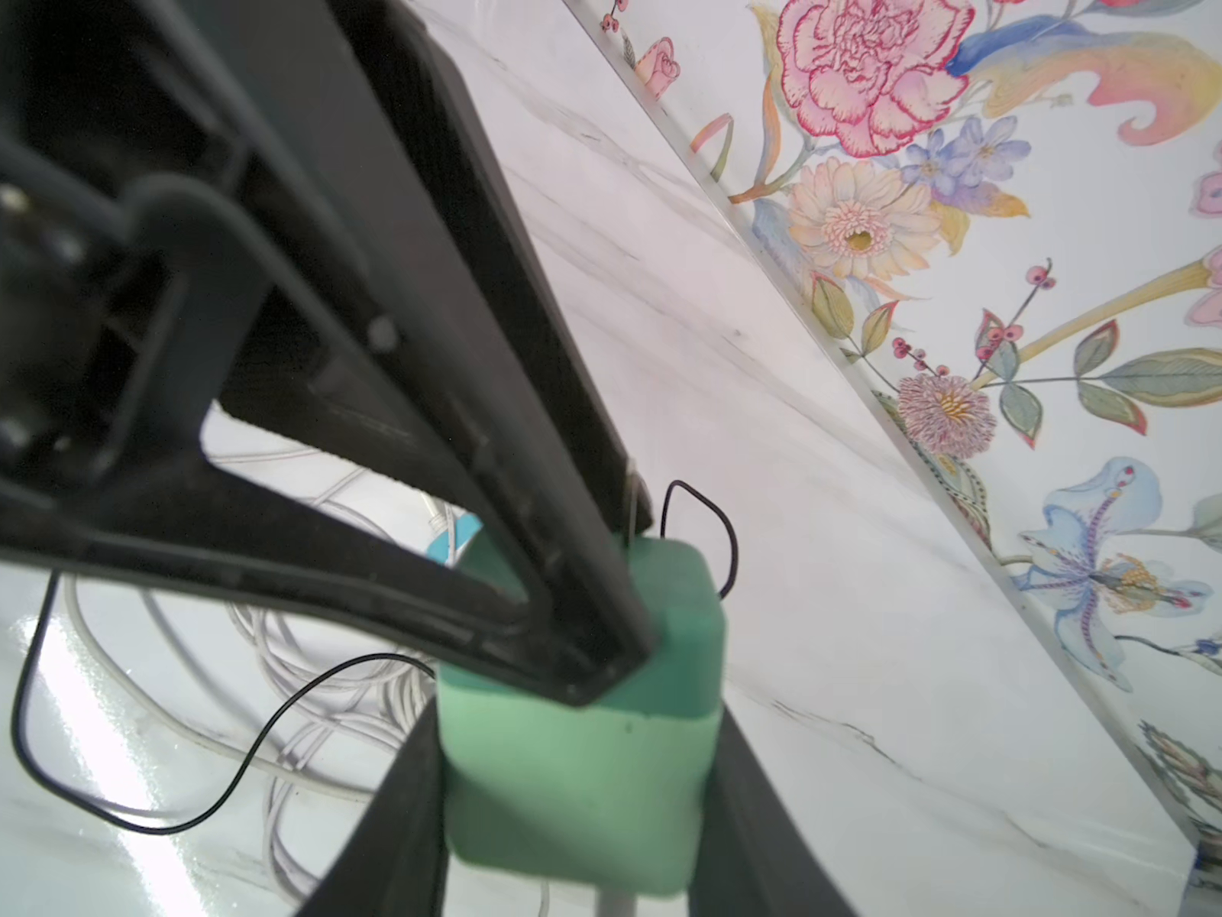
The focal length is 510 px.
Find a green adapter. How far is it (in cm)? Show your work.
Pixel: (577, 788)
Edges: (437, 682), (718, 727)
Size in pixels = sqrt((718 - 437)^2 + (727 - 682)^2) = 285 px
Real size ≈ 4.0 cm
Depth = focal length * real size / size in pixels = 510 * 4.0 / 285 = 7.2 cm
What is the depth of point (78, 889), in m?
0.26
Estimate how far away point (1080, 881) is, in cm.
42.5
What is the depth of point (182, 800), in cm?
28.2
